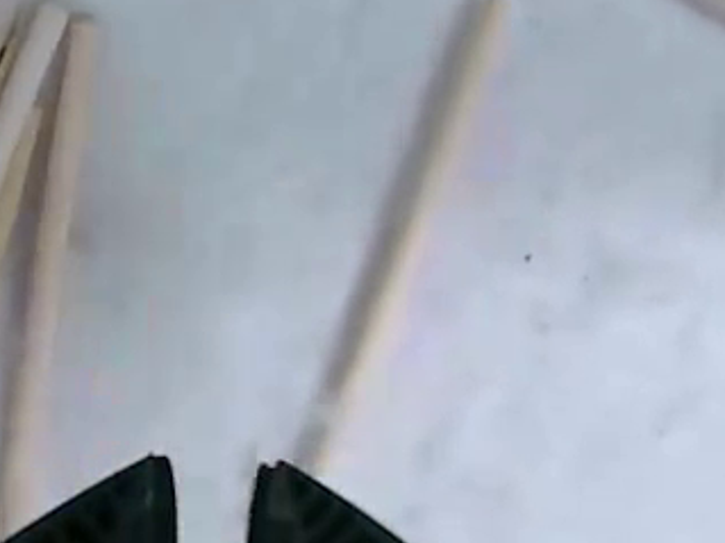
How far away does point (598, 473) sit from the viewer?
0.625ft

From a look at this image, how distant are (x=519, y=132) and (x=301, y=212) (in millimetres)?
43

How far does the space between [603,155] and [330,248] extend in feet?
0.173

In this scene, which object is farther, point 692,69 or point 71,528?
point 692,69

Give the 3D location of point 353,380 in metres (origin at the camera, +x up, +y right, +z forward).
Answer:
(-0.020, -0.002, 0.186)

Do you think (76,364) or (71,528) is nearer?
(71,528)

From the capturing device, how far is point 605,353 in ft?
0.637

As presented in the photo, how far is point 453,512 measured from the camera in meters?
0.185

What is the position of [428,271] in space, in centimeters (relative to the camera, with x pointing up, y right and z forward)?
(0.0, 1.2, 19.2)

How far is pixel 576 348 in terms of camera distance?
19.3 centimetres

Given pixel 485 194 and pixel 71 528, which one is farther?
pixel 485 194

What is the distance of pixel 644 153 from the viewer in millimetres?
201

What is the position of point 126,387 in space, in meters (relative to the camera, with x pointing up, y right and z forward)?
(-0.020, -0.042, 0.179)

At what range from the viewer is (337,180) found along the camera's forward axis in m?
0.192

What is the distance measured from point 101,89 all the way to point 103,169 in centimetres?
1.5

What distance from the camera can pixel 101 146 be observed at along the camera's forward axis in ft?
0.609

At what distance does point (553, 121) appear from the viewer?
0.655 ft

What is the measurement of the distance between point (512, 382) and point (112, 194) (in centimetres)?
8.0

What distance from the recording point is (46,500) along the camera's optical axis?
17.4 cm

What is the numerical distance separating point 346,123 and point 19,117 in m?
0.060
